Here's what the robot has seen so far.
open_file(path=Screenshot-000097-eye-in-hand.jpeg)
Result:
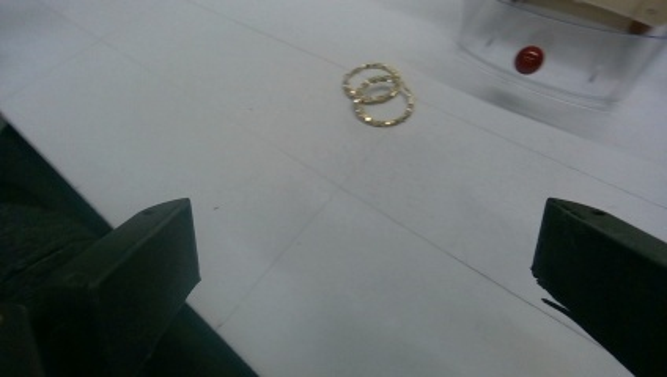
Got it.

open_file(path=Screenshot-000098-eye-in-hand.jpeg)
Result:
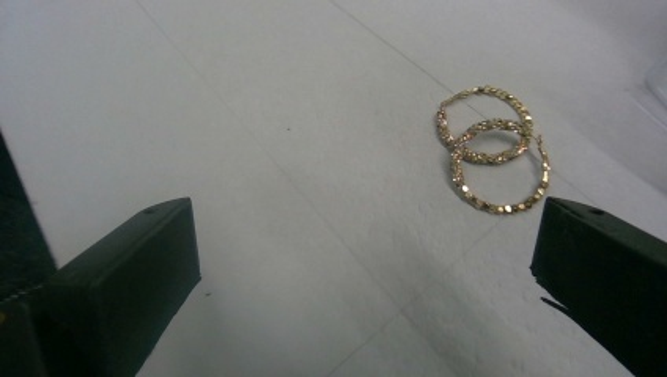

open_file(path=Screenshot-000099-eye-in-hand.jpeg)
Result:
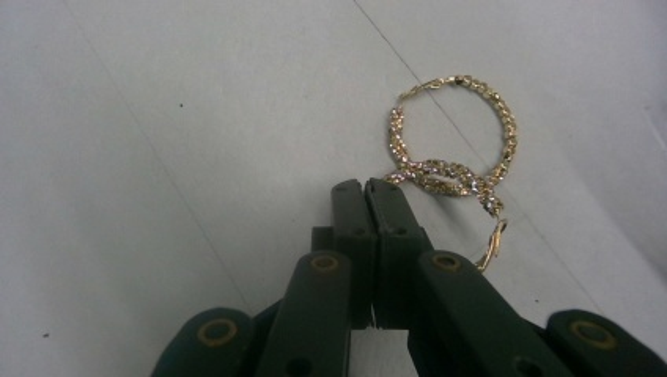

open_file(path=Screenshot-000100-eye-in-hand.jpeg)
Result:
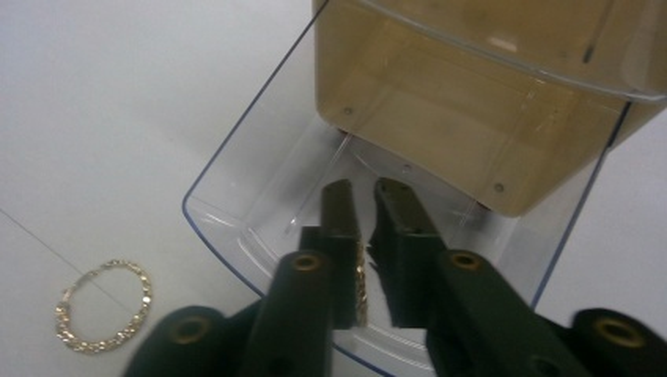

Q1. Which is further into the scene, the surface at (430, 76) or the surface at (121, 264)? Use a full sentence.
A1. Between the surface at (121, 264) and the surface at (430, 76), the one that lies farther from the camera is the surface at (430, 76).

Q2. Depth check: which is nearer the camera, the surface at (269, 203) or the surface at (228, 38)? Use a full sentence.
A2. Between the surface at (269, 203) and the surface at (228, 38), the one closer to the camera is the surface at (269, 203).

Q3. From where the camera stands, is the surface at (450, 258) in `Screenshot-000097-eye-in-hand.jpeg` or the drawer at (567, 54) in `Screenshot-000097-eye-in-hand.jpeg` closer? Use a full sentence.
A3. Comparing how far the surface at (450, 258) in `Screenshot-000097-eye-in-hand.jpeg` and the drawer at (567, 54) in `Screenshot-000097-eye-in-hand.jpeg` are from the camera, the nearer is the surface at (450, 258) in `Screenshot-000097-eye-in-hand.jpeg`.

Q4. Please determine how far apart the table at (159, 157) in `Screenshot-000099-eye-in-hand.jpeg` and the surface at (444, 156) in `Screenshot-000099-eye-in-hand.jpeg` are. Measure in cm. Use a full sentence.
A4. The direct distance between the table at (159, 157) in `Screenshot-000099-eye-in-hand.jpeg` and the surface at (444, 156) in `Screenshot-000099-eye-in-hand.jpeg` works out to 9.8 centimeters.

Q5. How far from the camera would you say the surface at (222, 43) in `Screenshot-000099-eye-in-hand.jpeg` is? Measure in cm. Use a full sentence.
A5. As far as I can tell, the surface at (222, 43) in `Screenshot-000099-eye-in-hand.jpeg` is 12.6 centimeters from the camera.

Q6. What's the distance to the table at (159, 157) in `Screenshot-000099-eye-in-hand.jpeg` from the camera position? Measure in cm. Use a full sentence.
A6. In camera coordinates, the table at (159, 157) in `Screenshot-000099-eye-in-hand.jpeg` has a depth of 11.9 centimeters.

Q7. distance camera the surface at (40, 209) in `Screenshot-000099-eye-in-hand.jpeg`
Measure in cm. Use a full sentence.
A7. The z-distance from the camera to the surface at (40, 209) in `Screenshot-000099-eye-in-hand.jpeg` is 11.7 centimeters.

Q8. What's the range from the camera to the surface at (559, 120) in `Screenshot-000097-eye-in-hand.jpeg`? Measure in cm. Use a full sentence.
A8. As far as I can tell, the surface at (559, 120) in `Screenshot-000097-eye-in-hand.jpeg` is 22.8 centimeters from the camera.

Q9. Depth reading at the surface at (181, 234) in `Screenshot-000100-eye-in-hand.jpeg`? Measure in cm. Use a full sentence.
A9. The camera's distance to the surface at (181, 234) in `Screenshot-000100-eye-in-hand.jpeg` comes out to 18.7 centimeters.

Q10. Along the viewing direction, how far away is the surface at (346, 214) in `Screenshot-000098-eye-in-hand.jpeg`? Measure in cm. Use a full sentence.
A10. From where the picture was taken, the surface at (346, 214) in `Screenshot-000098-eye-in-hand.jpeg` is about 15.3 centimeters away.

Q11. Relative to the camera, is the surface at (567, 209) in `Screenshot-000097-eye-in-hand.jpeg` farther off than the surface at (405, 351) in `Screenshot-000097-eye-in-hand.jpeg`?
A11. No

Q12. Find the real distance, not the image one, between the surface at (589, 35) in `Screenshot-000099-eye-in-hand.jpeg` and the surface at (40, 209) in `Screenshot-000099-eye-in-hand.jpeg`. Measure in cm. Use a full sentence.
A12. The real-world distance between the surface at (589, 35) in `Screenshot-000099-eye-in-hand.jpeg` and the surface at (40, 209) in `Screenshot-000099-eye-in-hand.jpeg` is approximately 20.6 centimeters.

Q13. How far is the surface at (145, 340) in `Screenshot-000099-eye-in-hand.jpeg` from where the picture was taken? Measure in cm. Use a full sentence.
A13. Relative to the camera, the surface at (145, 340) in `Screenshot-000099-eye-in-hand.jpeg` sits at a depth of 10.8 centimeters.

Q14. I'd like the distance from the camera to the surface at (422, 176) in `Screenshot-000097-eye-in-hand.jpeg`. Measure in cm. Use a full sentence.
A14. From where the picture was taken, the surface at (422, 176) in `Screenshot-000097-eye-in-hand.jpeg` is about 21.6 centimeters away.

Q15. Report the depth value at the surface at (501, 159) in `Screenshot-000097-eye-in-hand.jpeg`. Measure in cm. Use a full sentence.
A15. Along the camera's viewing axis, the surface at (501, 159) in `Screenshot-000097-eye-in-hand.jpeg` is 21.7 centimeters out.

